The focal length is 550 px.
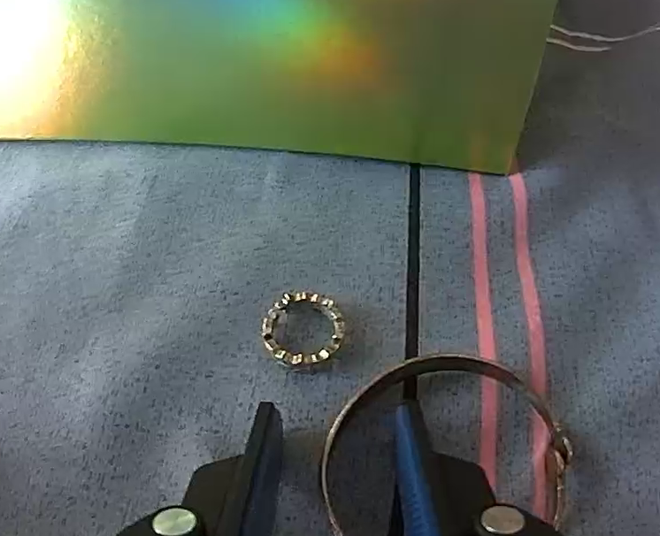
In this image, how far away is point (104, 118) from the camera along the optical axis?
186 mm

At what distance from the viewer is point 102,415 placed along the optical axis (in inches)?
5.24

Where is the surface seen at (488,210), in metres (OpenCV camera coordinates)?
(0.052, -0.019, 0.172)

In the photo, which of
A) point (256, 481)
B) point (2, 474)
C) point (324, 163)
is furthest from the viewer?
point (324, 163)

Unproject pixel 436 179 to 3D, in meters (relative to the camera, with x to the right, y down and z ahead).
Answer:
(0.036, -0.030, 0.182)

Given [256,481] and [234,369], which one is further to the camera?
[234,369]

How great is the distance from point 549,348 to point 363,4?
109 millimetres

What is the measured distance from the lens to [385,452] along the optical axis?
0.418ft

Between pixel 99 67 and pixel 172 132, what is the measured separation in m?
0.04

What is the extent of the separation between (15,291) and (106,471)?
73 mm

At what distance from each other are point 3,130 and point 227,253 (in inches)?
4.86

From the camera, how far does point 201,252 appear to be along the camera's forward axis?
0.544 ft

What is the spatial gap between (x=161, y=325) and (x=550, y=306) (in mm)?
113

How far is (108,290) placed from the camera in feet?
0.52

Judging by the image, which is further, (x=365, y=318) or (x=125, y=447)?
(x=365, y=318)

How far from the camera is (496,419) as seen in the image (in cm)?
13.2

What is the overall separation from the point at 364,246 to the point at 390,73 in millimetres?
53

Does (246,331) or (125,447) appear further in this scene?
(246,331)

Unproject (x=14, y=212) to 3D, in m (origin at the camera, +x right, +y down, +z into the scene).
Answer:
(-0.117, -0.021, 0.177)

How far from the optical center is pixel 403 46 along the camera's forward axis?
0.488 ft

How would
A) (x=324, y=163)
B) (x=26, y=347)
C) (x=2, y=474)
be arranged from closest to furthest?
(x=2, y=474) < (x=26, y=347) < (x=324, y=163)

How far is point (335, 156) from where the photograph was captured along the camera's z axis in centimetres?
19.0

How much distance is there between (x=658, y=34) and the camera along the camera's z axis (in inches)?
9.69
